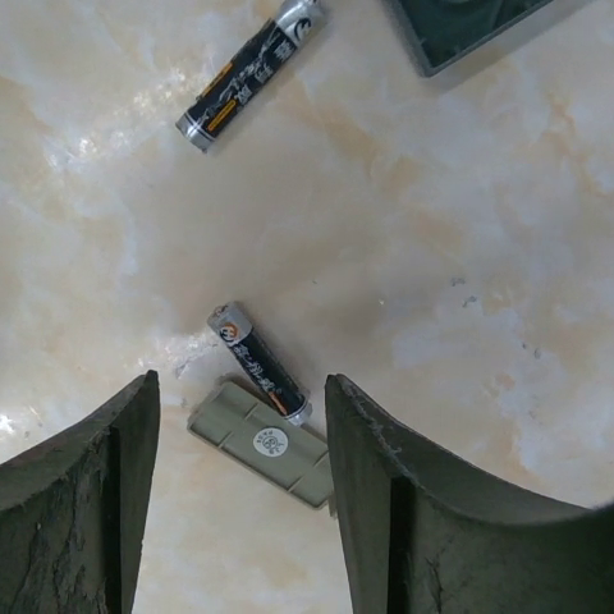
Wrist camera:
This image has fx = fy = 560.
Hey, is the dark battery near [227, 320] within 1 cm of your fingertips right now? no
